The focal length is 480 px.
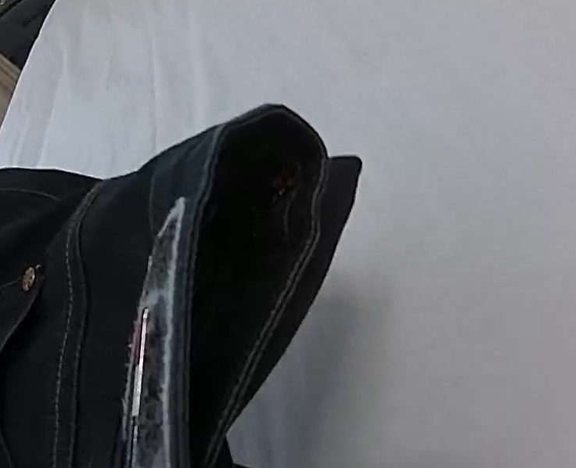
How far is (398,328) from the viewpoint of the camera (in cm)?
24.0

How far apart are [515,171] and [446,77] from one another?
9.5 cm

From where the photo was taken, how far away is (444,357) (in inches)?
8.76

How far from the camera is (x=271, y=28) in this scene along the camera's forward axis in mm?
437

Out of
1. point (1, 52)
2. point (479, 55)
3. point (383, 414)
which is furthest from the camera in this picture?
point (1, 52)

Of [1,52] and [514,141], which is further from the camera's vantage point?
[1,52]

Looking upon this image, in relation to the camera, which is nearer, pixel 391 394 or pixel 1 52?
pixel 391 394

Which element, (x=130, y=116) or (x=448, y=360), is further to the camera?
(x=130, y=116)

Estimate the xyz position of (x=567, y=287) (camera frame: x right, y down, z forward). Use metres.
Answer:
(0.144, 0.020, 0.216)

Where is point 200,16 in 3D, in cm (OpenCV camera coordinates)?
(-8.5, -25.0, 51.4)

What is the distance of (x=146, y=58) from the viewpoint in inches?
20.03

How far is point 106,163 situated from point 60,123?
15.1 cm

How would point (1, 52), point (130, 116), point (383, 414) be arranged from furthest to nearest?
point (1, 52)
point (130, 116)
point (383, 414)

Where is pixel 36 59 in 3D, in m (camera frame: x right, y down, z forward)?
(-0.399, -0.310, 0.703)

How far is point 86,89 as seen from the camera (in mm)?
535

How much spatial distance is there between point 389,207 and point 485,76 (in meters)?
0.128

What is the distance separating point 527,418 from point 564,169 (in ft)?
0.462

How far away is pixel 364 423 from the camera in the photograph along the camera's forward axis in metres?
0.218

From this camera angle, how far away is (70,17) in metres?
0.746

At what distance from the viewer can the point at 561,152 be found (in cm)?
25.7

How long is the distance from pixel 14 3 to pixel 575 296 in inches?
74.45

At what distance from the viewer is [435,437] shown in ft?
0.664

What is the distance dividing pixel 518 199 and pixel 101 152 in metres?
0.362
